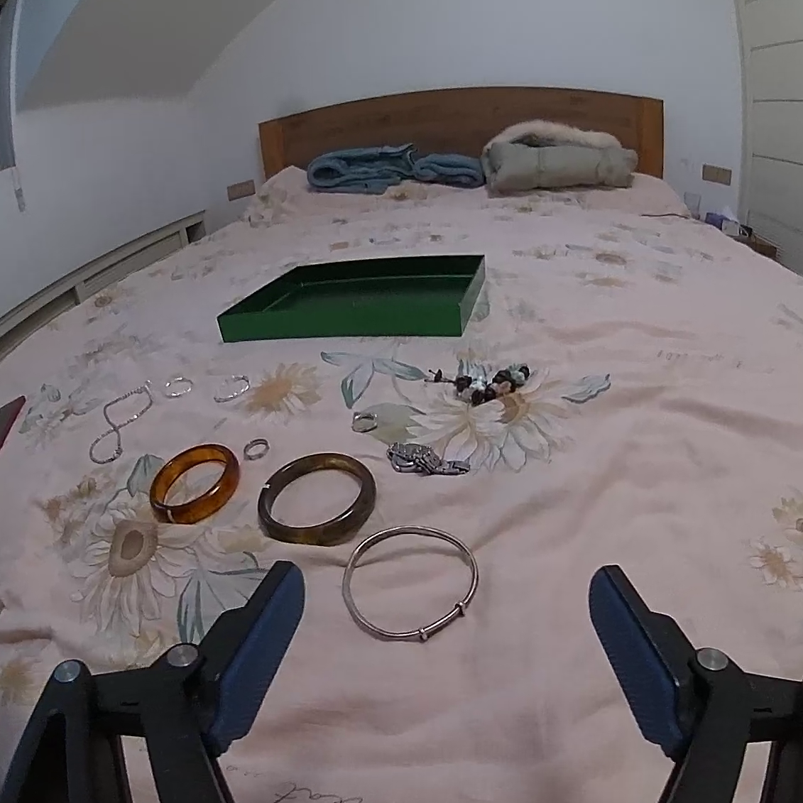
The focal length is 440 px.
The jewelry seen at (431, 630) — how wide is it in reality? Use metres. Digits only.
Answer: 0.070
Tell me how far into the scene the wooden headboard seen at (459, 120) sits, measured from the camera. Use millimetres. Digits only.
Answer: 1505
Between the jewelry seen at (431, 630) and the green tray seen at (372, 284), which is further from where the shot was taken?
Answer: green tray
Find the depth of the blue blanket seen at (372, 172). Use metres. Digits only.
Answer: 1.403
